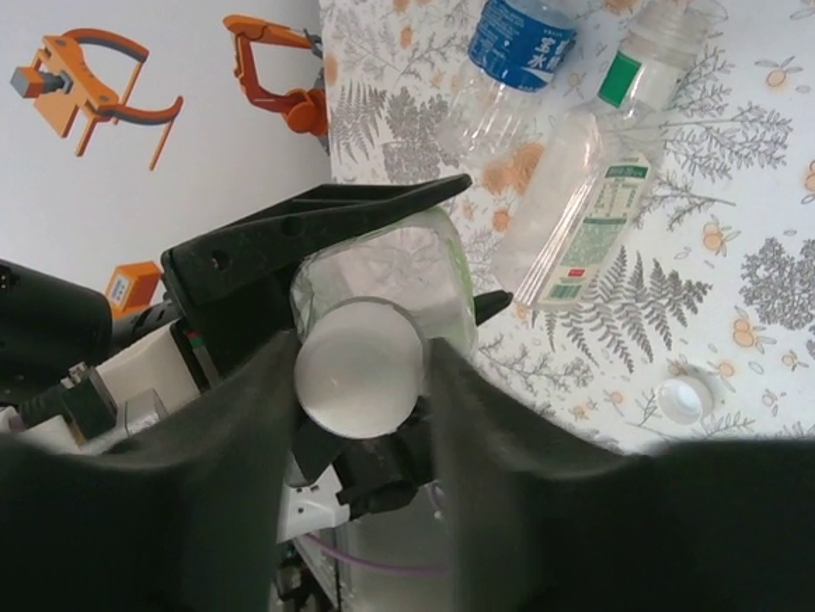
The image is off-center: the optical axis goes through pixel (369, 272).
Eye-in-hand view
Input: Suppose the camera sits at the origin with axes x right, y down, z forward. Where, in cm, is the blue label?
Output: 10.2, -15.5, 36.1
